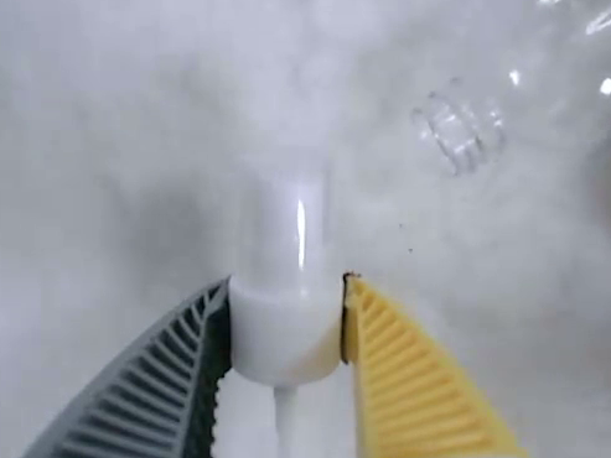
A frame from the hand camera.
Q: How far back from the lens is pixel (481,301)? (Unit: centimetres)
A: It's 15.7 cm away.
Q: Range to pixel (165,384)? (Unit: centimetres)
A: Roughly 9.6 cm.
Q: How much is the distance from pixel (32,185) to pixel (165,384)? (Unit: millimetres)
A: My estimate is 77 mm.
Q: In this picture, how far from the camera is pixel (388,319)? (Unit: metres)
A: About 0.115 m from the camera.
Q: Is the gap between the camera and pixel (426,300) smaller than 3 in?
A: No
